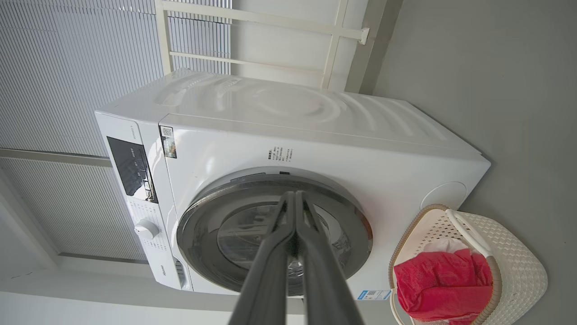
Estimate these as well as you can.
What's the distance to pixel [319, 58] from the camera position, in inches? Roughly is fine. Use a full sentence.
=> The depth of pixel [319, 58] is 49 inches.
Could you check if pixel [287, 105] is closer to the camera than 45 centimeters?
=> Nope
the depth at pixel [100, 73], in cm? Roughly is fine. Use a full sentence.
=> Pixel [100, 73] lies at roughly 126 centimeters from the camera.
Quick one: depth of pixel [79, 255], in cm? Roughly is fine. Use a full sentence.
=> The camera sees pixel [79, 255] at a depth of 201 centimeters.
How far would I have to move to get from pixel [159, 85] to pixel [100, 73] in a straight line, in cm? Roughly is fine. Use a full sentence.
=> The real-world distance between pixel [159, 85] and pixel [100, 73] is approximately 108 centimeters.
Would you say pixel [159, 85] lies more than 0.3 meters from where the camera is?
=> Yep
